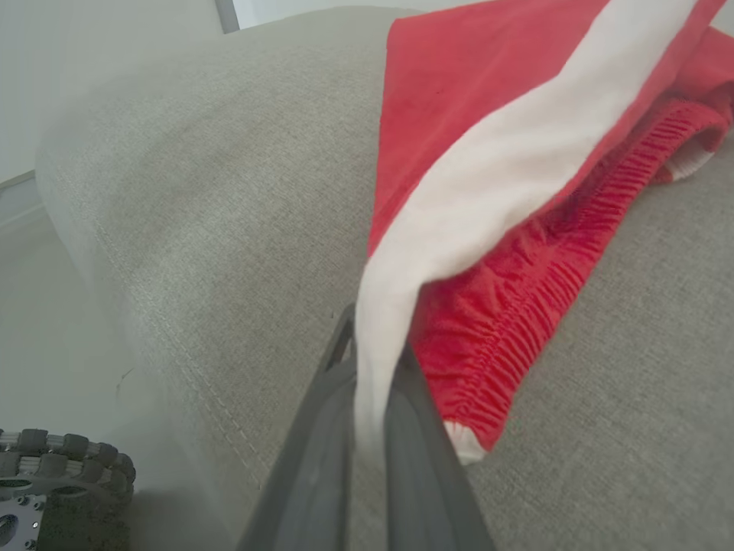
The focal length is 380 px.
Report the depth value at the surface at (197, 125). Give it in cm. Leave out the unit.
30.4
Figure out the depth difference between the surface at (125, 96) and the closer surface at (659, 408)
Give it in cm. Leave out the unit.
27.1
How far does the surface at (366, 195) lie from the point of view of this shot? Give it in cm. Leave out the unit.
20.9
What's nearer the camera in this picture, the surface at (113, 109) or the surface at (356, 158)?
surface at (356, 158)
Quick one: depth of the surface at (651, 468)? Give it in cm. Leave out the unit.
10.1
